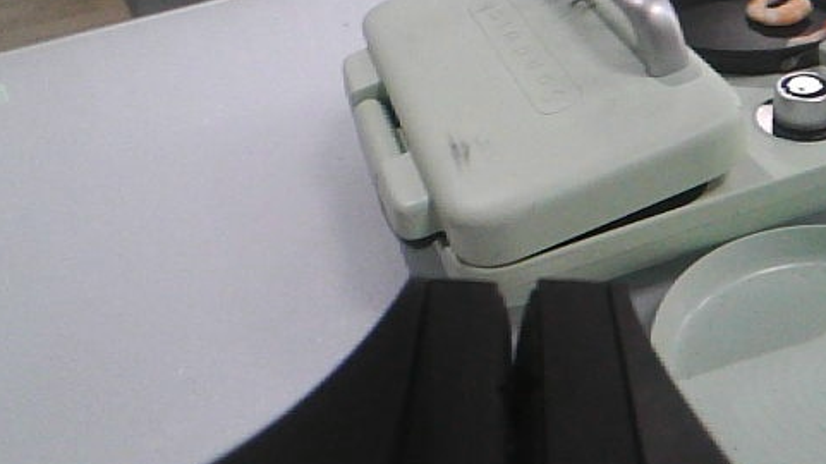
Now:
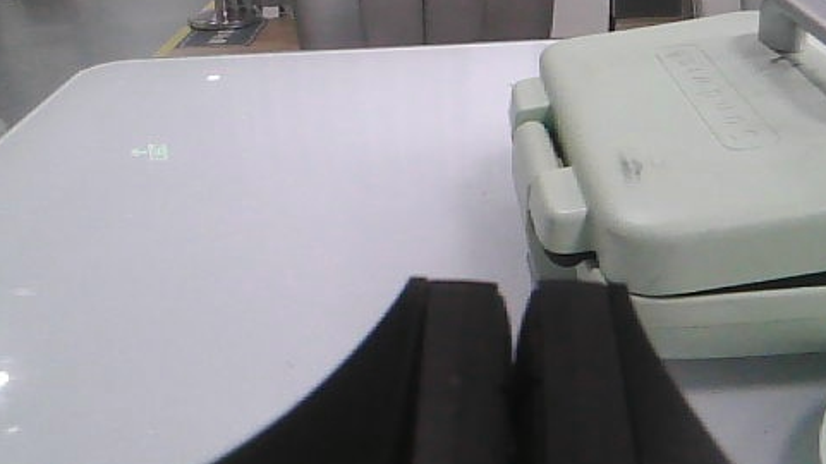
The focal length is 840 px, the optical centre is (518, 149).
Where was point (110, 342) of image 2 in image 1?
[15, 401]
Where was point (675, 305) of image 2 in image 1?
[518, 267]
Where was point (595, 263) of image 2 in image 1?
[445, 242]
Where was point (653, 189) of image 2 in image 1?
[481, 172]
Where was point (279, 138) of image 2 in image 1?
[122, 135]
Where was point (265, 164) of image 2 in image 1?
[115, 169]
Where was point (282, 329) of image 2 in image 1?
[176, 348]
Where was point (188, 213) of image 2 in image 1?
[51, 244]
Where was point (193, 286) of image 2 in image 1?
[78, 323]
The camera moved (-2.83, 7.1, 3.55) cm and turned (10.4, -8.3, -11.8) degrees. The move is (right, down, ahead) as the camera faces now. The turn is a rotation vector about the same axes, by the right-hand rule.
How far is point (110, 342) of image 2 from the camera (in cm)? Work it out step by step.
Same point in image 1: (15, 401)
Lens distortion: small
With the camera's turn undone = (15, 401) rotated by (-10.4, 8.3, 11.8) degrees = (89, 452)
Disparity in y = 452 - 342 = 110 px
Pixels from centre = 452 - 149 = 303 px
Depth = (focal length · move down - pixels from centre · move ahead) / disparity = (840 · 7.1 - 303 · 3.55) / 110 = (5964 - 1075.65) / 110 = 4888.35 / 110 = 44.4 cm
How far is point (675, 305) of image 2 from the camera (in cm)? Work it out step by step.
Same point in image 1: (518, 267)
Lens distortion: small
With the camera's turn undone = (518, 267) rotated by (-10.4, 8.3, 11.8) degrees = (601, 440)
Disparity in y = 440 - 305 = 135 px
Pixels from centre = 440 - 149 = 291 px
Depth = (focal length · move down - pixels from centre · move ahead) / disparity = (840 · 7.1 - 291 · 3.55) / 135 = (5964 - 1033.05) / 135 = 4930.95 / 135 = 36.5 cm
